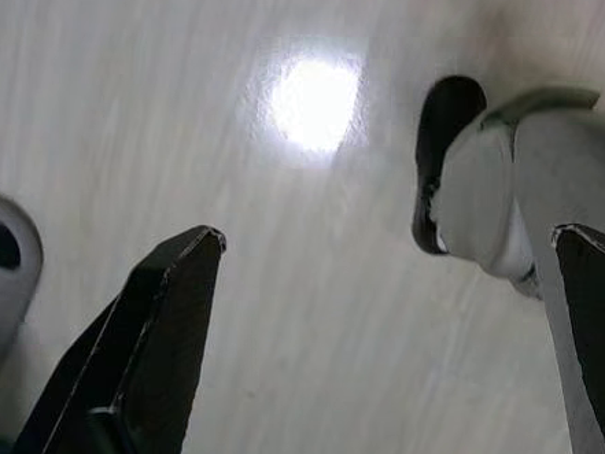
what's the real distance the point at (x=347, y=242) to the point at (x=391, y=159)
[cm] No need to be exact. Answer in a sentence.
From the point at (x=347, y=242) to the point at (x=391, y=159) it is 10 cm.
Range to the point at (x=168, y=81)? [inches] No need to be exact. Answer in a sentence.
The camera sees the point at (x=168, y=81) at a depth of 23 in.
